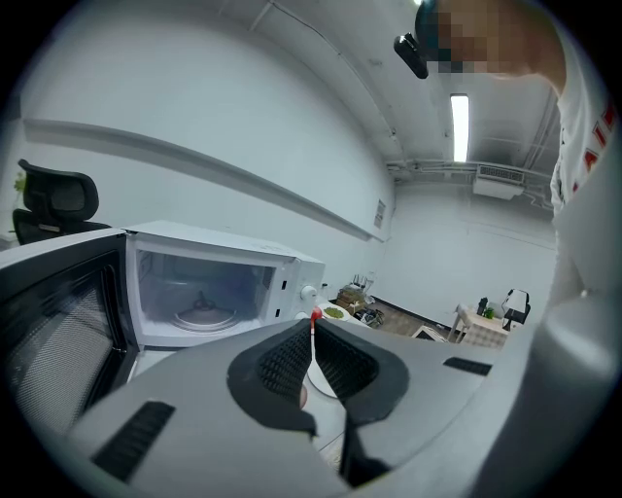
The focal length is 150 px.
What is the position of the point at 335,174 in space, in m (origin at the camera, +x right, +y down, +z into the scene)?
(0.312, -0.937, 1.708)

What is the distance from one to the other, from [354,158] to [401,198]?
1.860 meters

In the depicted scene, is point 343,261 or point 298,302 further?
point 343,261

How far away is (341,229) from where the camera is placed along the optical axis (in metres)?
2.203

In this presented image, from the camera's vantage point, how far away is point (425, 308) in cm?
240.1

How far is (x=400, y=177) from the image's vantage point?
279.8 cm

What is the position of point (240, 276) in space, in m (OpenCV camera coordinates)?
(-0.253, 0.099, 0.495)

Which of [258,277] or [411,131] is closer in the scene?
[258,277]

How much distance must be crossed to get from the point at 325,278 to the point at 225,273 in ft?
5.996

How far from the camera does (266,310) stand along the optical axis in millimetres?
343

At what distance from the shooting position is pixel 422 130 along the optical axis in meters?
1.620

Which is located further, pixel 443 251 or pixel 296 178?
pixel 443 251

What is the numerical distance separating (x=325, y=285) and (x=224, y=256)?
2077 millimetres

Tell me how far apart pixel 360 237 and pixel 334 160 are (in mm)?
1434

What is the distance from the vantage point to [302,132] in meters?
1.285

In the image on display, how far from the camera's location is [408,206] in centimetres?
287.8

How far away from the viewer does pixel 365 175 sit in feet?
7.058

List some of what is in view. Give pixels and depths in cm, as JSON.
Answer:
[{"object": "turntable", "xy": [202, 317], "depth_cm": 30.2}]
